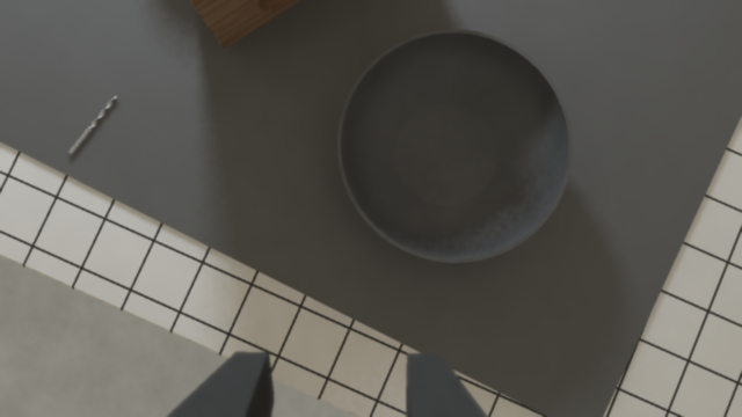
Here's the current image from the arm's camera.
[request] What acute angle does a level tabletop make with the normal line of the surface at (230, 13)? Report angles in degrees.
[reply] about 0°
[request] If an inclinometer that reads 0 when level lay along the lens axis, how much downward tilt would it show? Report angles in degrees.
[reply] about 86°
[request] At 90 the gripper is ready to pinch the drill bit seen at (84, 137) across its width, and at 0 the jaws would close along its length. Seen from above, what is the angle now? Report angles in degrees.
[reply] about 53°
